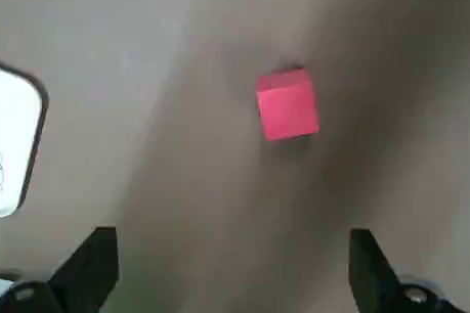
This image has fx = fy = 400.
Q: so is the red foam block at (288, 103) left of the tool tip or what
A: nope
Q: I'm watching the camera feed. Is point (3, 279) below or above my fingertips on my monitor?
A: below
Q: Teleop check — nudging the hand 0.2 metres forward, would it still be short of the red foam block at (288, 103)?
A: yep
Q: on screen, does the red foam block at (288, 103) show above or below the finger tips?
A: above
